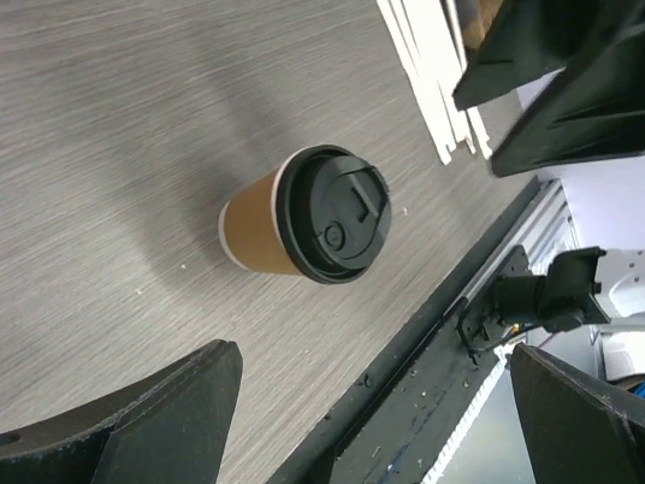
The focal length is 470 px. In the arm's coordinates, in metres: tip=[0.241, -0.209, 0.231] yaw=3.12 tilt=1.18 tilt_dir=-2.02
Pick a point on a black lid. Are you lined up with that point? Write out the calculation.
Black lid: at (333, 210)
Where the gripper would land if it went straight down: (129, 349)
Offset right in the image: about 0.074 m
Offset up in the image: about 0.084 m
Image right, in the arm's axes = (cos(yaw), sin(yaw)) = (cos(3.12), sin(3.12)) = (-1.000, 0.022)
Image up, in the arm's axes = (-sin(yaw), cos(yaw)) = (-0.022, -1.000)
Move = offset right * image right + offset up * image up = 0.074 * (-1.000, 0.022) + 0.084 * (-0.022, -1.000) = (-0.076, -0.082) m
Goal = tip + move = (0.241, -0.209) + (-0.076, -0.082) = (0.165, -0.291) m
Length of the move = sqrt((-0.076)^2 + (-0.082)^2) = 0.112 m
Lined up (within 0.02 m)? 0.112 >= 0.02, so no
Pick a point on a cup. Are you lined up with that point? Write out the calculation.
Cup: at (313, 222)
Where the gripper would land if it went straight down: (129, 349)
Offset right in the image: about 0.058 m
Offset up in the image: about 0.072 m
Image right, in the arm's axes = (cos(yaw), sin(yaw)) = (cos(3.12), sin(3.12)) = (-1.000, 0.022)
Image up, in the arm's axes = (-sin(yaw), cos(yaw)) = (-0.022, -1.000)
Move = offset right * image right + offset up * image up = 0.058 * (-1.000, 0.022) + 0.072 * (-0.022, -1.000) = (-0.060, -0.071) m
Goal = tip + move = (0.241, -0.209) + (-0.060, -0.071) = (0.181, -0.280) m
Length of the move = sqrt((-0.060)^2 + (-0.071)^2) = 0.093 m
Lined up (within 0.02 m)? 0.093 >= 0.02, so no
